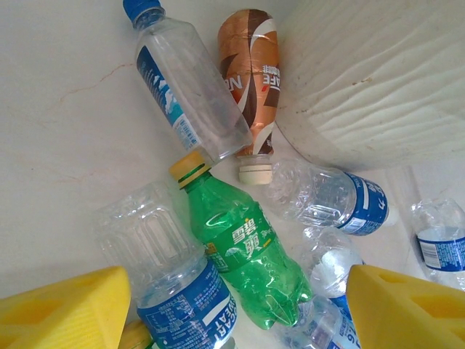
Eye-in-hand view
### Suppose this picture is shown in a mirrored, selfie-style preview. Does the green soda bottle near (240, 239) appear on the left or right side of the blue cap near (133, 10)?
left

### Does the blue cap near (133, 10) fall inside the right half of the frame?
no

